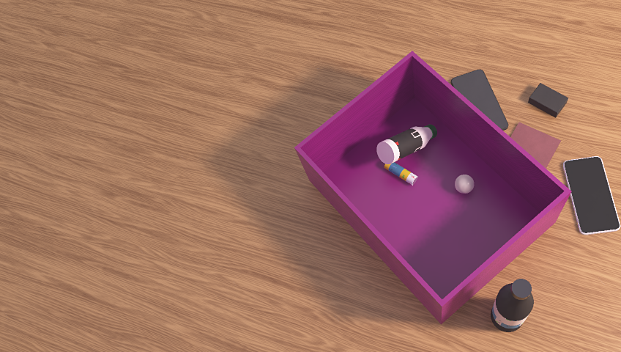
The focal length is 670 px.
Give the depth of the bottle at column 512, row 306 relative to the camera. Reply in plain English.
It's 1.09m away.
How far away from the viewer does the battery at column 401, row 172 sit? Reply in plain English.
Roughly 1.37m.
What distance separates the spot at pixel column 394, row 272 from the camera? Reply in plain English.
Roughly 1.31m from the viewpoint.
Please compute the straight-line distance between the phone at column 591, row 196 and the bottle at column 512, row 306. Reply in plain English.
I'd say 0.35m.
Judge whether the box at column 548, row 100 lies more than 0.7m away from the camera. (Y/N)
Y.
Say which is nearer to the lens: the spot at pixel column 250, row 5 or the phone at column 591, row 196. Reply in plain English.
The phone at column 591, row 196 is the nearer one.
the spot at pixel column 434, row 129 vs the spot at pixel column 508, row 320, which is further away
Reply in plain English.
The spot at pixel column 434, row 129 is deeper.
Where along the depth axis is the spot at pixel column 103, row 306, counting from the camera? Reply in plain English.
The camera is 1.39m from the spot at pixel column 103, row 306.
